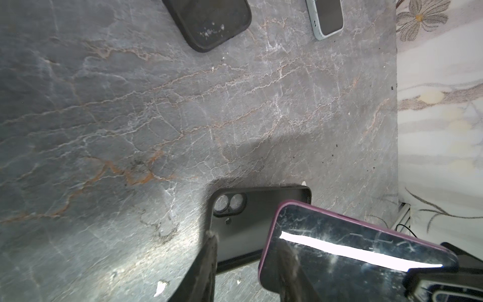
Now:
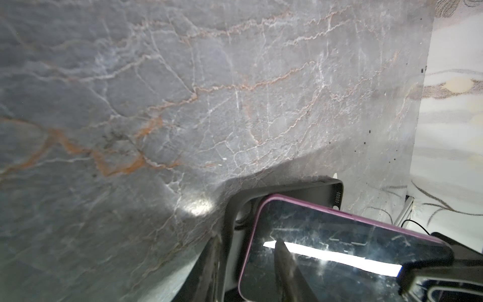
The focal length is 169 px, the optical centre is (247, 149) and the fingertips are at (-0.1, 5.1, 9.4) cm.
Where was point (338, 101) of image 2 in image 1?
[298, 125]
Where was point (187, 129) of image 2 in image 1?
[178, 155]
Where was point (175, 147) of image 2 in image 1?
[171, 167]
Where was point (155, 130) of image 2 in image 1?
[158, 157]
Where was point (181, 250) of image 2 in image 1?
[176, 234]
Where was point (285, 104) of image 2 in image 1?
[249, 132]
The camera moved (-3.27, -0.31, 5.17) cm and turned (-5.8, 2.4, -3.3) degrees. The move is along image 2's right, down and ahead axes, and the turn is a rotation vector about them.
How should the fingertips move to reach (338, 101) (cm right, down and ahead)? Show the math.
Match in image 1: (298, 125)
Lens distortion: small
With the camera's turn undone = (298, 125) rotated by (5.8, -2.4, 3.3) degrees = (293, 110)
Disparity in x = 293 - 338 = -45 px
Pixels from centre = 293 - 247 = 46 px
Depth = (focal length * move right - pixels from centre * move ahead) / disparity = (169 * (-3.27) - 46 * 5.17) / (-45) = (-552.63 - 237.82) / (-45) = -790.45 / (-45) = 17.6 cm
Right of the camera ~ 9.6 cm
Down from the camera ~ -4.7 cm
From the fingertips = (right, down, depth) - fingertips = (9.6, -4.7, 17.6) - (-0.1, 5.1, 9.4) = (9.7, -9.8, 8.2) cm
Between the fingers? no
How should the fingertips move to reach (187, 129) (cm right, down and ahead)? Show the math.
Match in image 1: (178, 155)
Lens distortion: small
With the camera's turn undone = (178, 155) rotated by (5.8, -2.4, 3.3) degrees = (170, 134)
Disparity in x = 170 - 187 = -17 px
Pixels from centre = 170 - 247 = -77 px
Depth = (focal length * move right - pixels from centre * move ahead) / disparity = (169 * (-3.27) - (-77) * 5.17) / (-17) = (-552.63 - (-398.09)) / (-17) = -154.54 / (-17) = 9.1 cm
Right of the camera = (x - centre x) * depth / focal length = (187 - 247) * 9.1 / 169 = -3.2 cm
Down from the camera = (y - centre y) * depth / focal length = (129 - 149) * 9.1 / 169 = -1.1 cm
From the fingertips = (right, down, depth) - fingertips = (-3.2, -1.1, 9.1) - (-0.1, 5.1, 9.4) = (-3.1, -6.2, -0.3) cm
Between the fingers? no
